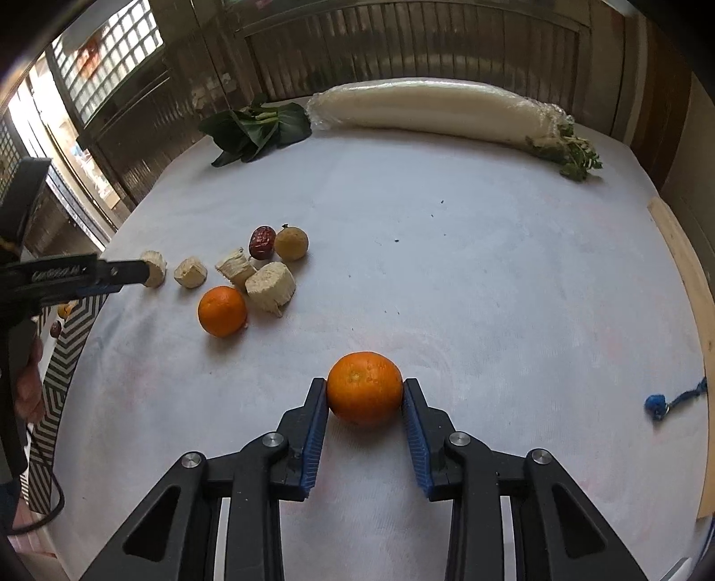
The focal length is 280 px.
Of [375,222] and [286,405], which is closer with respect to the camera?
[286,405]

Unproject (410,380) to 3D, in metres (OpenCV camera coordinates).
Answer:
(0.022, 0.027, 0.116)

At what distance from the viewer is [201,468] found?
61 mm

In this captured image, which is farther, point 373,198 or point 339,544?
point 373,198

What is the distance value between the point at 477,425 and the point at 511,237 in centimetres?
12.7

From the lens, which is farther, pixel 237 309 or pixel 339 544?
pixel 237 309

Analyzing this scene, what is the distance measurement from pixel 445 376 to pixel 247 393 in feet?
0.349

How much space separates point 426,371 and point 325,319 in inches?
2.48

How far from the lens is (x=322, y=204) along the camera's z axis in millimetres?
212

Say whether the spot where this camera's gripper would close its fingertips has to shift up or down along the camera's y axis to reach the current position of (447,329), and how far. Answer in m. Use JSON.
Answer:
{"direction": "up", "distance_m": 0.030}

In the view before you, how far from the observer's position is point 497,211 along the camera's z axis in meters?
0.178

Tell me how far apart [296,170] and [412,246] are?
167 mm

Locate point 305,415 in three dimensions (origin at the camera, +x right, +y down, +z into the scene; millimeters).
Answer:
(-19, 35, 92)

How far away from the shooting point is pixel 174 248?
0.231 m

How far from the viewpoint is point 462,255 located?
0.163m

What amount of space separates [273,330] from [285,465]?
100 mm

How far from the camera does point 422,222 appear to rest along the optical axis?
18.3 centimetres

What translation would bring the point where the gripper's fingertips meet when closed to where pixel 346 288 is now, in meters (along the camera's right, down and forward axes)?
(-0.009, -0.054, 0.036)

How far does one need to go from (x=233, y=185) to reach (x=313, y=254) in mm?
180

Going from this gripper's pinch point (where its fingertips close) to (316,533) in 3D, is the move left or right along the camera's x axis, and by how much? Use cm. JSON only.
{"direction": "left", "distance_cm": 2.2}

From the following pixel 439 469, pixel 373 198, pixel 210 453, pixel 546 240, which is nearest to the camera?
pixel 439 469

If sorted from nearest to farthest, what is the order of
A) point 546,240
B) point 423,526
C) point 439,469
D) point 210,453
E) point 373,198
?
point 439,469, point 423,526, point 210,453, point 546,240, point 373,198

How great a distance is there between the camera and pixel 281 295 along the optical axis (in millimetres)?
158

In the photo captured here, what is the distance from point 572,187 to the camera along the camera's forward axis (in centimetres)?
18.3

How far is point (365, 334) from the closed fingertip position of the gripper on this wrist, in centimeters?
3.3

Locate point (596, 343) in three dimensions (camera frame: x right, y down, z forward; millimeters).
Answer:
(139, 15, 117)

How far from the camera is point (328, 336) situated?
151mm
